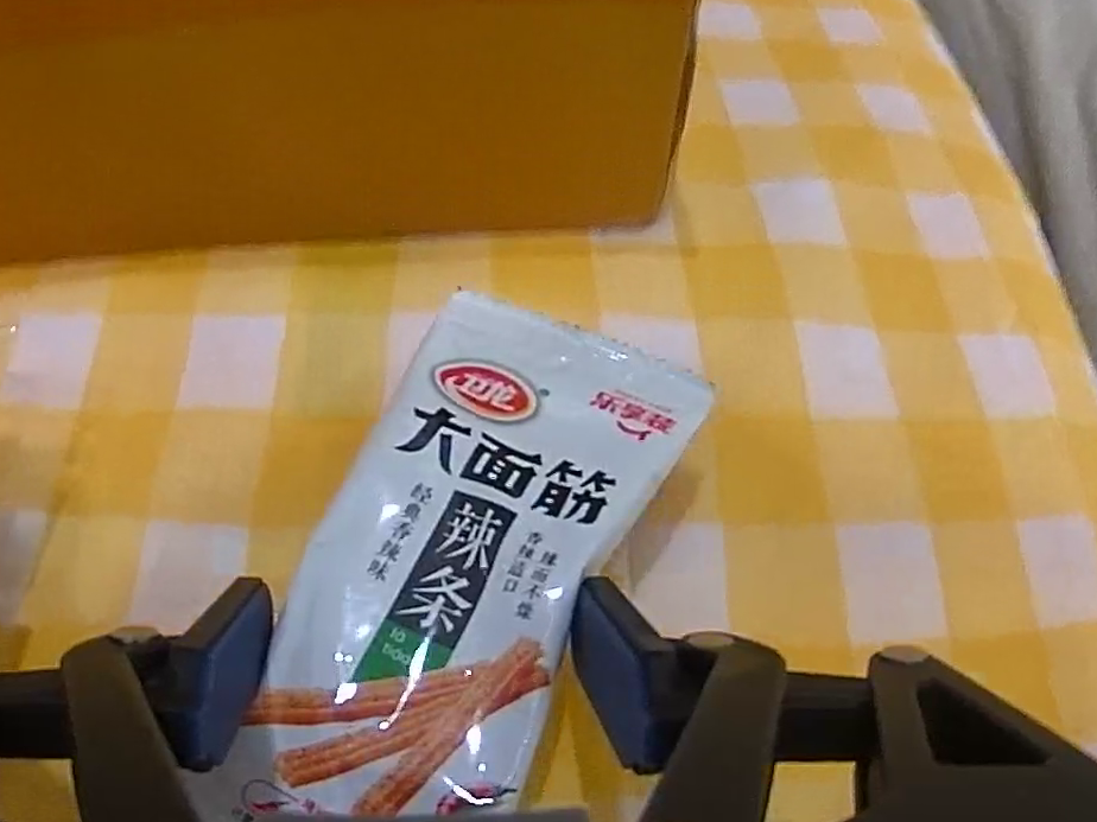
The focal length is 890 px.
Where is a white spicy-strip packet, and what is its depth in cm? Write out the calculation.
Position in the image: (527, 437)
Edge pixels: (312, 539), (558, 661)
Span in the image = √((558 − 312)² + (661 − 539)²) = 275 px
Actual span ≈ 4.5 cm
Depth = focal length × actual span / span in the image = 890 × 4.5 / 275 = 14.6 cm
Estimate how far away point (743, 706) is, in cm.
8.0
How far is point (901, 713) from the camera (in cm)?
7.5
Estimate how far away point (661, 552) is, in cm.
19.6
